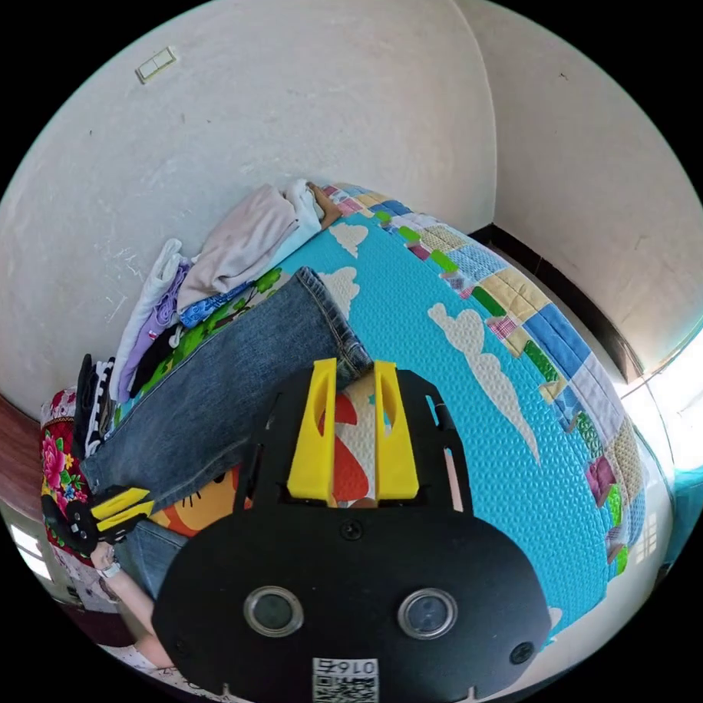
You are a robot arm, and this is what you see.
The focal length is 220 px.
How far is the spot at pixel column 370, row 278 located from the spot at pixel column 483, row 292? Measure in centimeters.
14.1
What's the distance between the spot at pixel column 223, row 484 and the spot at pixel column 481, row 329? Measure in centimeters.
34.4
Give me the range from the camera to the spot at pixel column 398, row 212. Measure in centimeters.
38.5
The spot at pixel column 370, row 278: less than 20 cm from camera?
No.
